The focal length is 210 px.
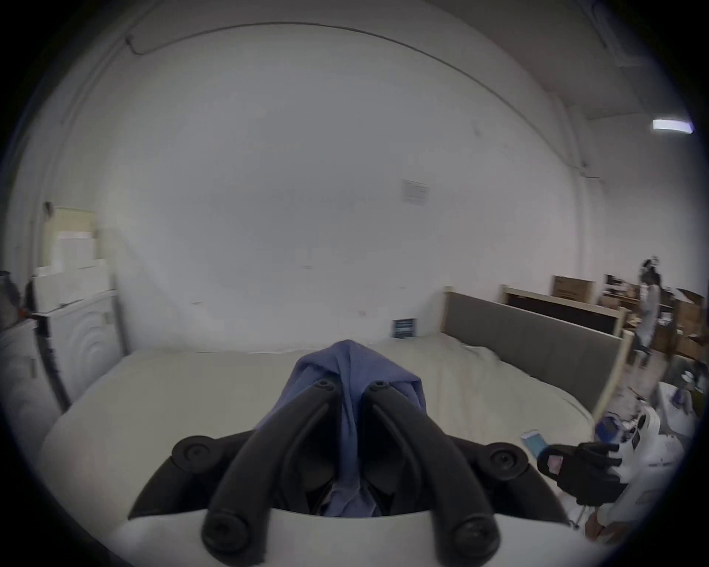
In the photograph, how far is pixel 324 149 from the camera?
3.487 feet

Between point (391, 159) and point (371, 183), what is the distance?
245 mm

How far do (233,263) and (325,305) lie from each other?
0.57m

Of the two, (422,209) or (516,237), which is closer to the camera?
(422,209)

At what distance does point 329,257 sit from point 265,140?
31.72 inches

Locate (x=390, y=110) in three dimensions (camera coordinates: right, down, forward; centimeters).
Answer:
(25.4, -122.7, 113.7)

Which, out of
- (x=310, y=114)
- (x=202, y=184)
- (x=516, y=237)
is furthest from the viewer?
(x=516, y=237)

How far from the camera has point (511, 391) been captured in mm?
616

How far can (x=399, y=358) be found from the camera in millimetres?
1023

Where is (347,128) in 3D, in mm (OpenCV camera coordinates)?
(-46, -977, 1081)

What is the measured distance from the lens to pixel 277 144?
0.98 metres

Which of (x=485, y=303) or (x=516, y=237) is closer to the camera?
(x=485, y=303)

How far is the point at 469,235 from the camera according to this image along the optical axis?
4.771 ft

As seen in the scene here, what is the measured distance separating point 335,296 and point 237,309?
1.839ft

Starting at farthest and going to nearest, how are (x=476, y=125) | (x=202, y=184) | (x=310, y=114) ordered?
(x=476, y=125) → (x=310, y=114) → (x=202, y=184)

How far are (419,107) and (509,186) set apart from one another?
1160mm

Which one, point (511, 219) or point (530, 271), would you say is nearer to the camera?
point (511, 219)

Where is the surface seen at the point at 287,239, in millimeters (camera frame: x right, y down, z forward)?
(-366, -241, 1078)

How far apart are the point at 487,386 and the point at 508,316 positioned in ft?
1.25

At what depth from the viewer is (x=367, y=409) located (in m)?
0.08

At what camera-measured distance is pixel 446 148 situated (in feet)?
4.27

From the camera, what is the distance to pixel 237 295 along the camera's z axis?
3.364 feet

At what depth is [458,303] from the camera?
1232mm
